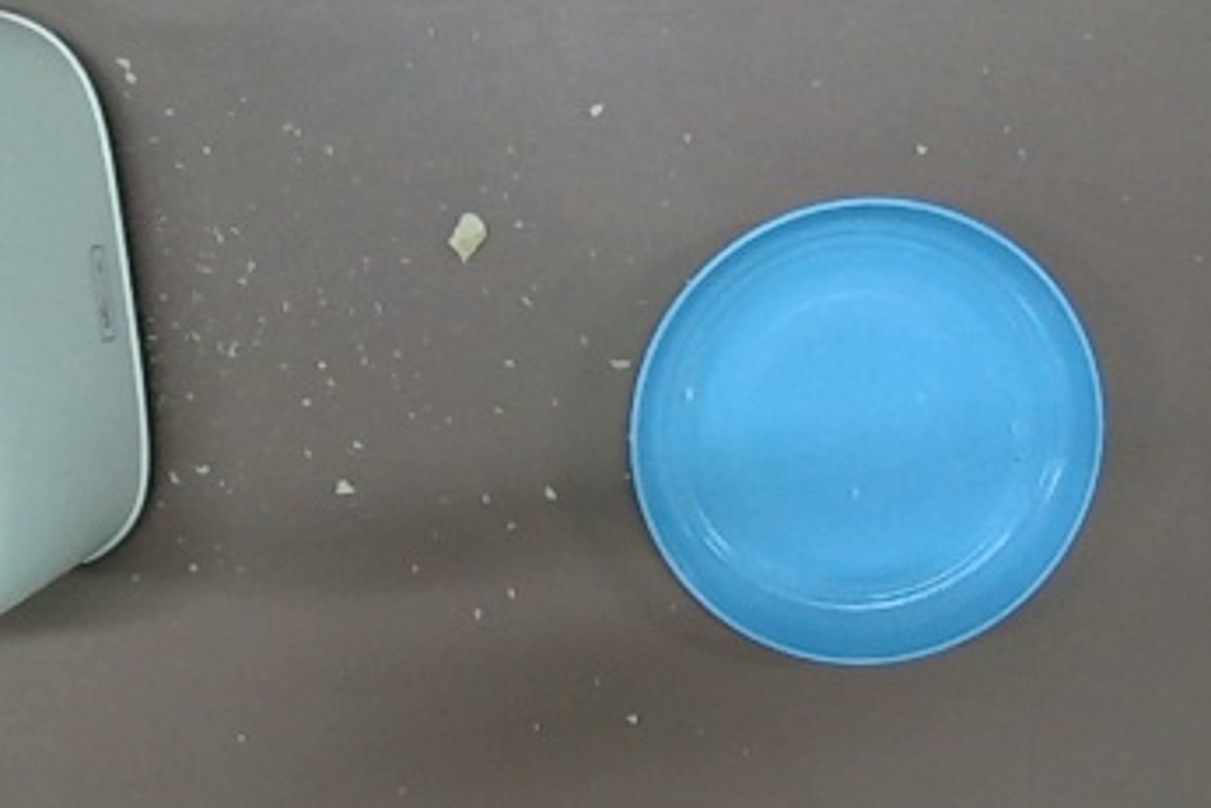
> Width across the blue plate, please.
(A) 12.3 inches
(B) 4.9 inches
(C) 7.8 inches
C
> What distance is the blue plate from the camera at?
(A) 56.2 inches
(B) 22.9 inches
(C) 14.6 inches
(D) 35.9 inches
B
